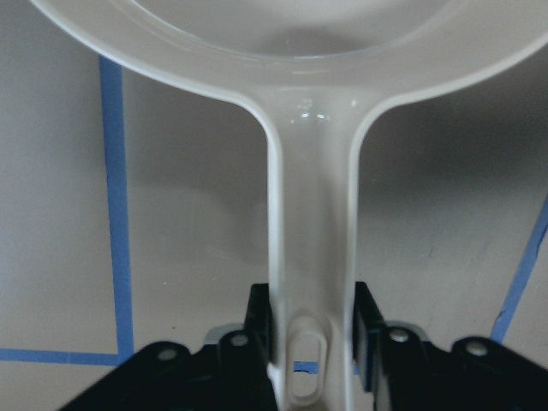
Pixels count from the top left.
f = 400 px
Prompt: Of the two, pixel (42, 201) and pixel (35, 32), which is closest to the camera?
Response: Pixel (35, 32) is in front.

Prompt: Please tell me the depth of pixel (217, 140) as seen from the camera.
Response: Roughly 20.1 cm.

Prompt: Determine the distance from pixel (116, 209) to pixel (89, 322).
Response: Somewhere around 7.8 cm.

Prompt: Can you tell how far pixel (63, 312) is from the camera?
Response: That's 23.5 cm.

